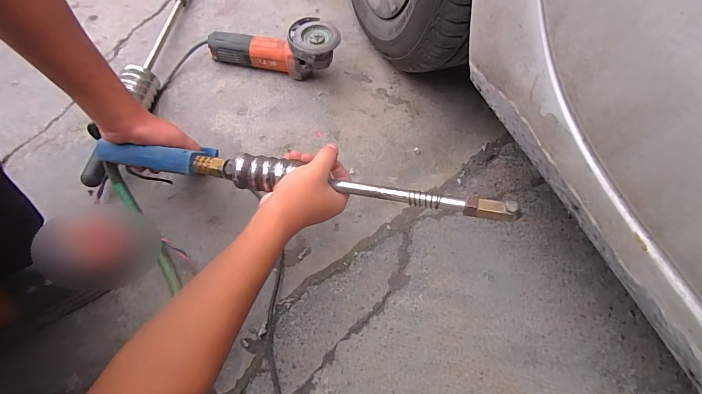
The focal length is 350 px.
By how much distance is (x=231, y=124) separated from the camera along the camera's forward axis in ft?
2.211

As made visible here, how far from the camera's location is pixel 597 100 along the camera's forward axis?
25.5 cm

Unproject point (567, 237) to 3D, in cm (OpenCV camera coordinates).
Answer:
(35.0, 6.6, 55.9)

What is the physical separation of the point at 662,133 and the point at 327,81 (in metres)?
0.608

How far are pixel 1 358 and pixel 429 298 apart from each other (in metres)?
0.588

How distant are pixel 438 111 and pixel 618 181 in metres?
0.474

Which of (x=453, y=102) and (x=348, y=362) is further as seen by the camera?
(x=453, y=102)

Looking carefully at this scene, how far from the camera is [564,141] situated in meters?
0.309

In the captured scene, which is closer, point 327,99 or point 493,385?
point 493,385

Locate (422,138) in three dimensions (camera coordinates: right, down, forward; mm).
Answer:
(140, -116, 679)

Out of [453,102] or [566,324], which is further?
[453,102]

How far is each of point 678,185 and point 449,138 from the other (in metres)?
0.480

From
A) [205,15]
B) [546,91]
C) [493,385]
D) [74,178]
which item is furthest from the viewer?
[205,15]

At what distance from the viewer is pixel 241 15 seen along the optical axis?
2.681 feet

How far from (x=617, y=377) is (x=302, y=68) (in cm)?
71.1

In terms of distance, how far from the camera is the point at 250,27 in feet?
2.633

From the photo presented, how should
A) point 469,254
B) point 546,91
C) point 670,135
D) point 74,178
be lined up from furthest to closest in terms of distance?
1. point 74,178
2. point 469,254
3. point 546,91
4. point 670,135

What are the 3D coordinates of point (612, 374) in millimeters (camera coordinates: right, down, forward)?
(351, 238, 464)

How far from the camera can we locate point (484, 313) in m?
0.503

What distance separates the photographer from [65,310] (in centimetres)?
49.8

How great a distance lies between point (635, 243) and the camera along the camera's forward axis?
10.44 inches

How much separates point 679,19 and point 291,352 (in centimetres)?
50.0

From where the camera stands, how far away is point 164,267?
1.776 feet
